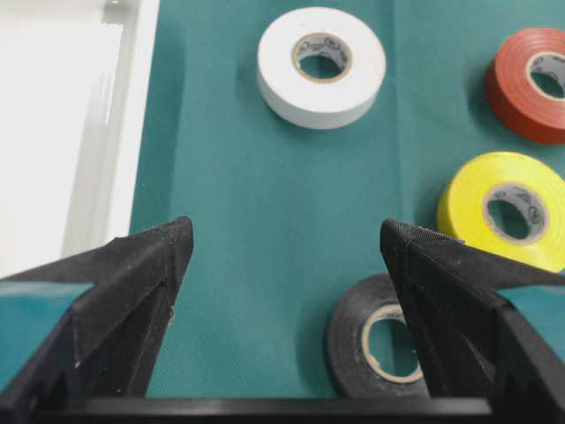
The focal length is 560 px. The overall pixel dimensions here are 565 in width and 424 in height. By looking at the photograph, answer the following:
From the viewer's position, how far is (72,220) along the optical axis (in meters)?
0.30

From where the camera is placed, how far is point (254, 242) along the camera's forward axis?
0.987ft

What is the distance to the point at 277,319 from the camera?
286 millimetres

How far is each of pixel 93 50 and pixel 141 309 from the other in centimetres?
24.5

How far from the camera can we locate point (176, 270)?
5.94 inches

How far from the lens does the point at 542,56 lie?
0.34 m

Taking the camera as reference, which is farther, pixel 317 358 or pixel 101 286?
pixel 317 358

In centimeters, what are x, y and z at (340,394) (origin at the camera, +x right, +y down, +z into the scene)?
(3.3, 9.0, 27.3)

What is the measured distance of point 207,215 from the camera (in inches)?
11.99

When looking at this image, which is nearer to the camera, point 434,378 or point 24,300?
point 24,300

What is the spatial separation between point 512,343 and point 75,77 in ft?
1.00

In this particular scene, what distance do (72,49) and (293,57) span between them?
0.13 m

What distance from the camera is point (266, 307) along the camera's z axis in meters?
0.29

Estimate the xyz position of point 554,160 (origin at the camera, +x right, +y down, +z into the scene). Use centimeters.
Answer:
(16.9, -2.9, 33.4)

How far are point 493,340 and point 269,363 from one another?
0.20 m

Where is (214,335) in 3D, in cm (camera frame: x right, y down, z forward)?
(-2.9, 6.3, 28.0)

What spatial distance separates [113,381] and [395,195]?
0.22m

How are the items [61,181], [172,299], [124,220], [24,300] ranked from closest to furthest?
1. [24,300]
2. [172,299]
3. [124,220]
4. [61,181]

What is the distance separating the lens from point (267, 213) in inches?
12.12

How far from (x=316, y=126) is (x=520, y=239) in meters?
0.13

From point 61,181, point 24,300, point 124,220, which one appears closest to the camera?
point 24,300

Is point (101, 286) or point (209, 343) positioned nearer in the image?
point (101, 286)

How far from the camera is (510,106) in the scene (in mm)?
329
